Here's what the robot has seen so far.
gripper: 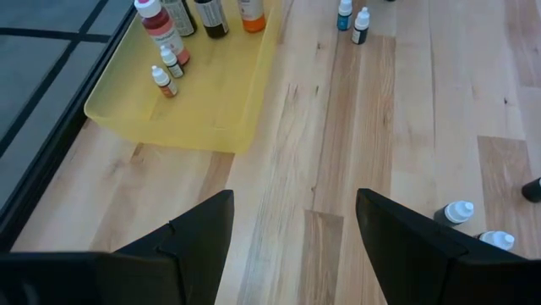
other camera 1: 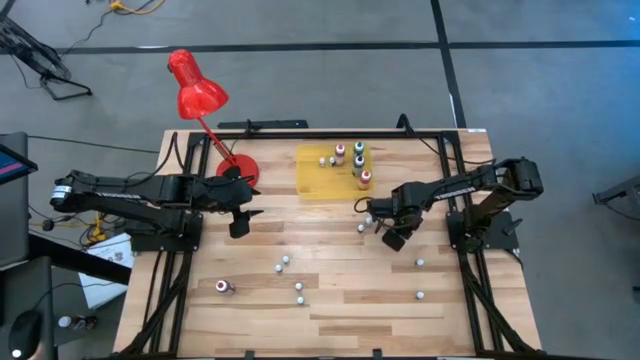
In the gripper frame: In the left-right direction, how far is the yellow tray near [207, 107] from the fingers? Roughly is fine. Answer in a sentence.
I need to move sideways to line up with the yellow tray near [207, 107], and the move is 0.10 meters left.

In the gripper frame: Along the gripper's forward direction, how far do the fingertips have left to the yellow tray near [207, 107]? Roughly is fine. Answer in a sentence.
Ignoring sideways offset, the yellow tray near [207, 107] is ahead of the fingertips along the gripper's pointing direction by 0.26 meters.

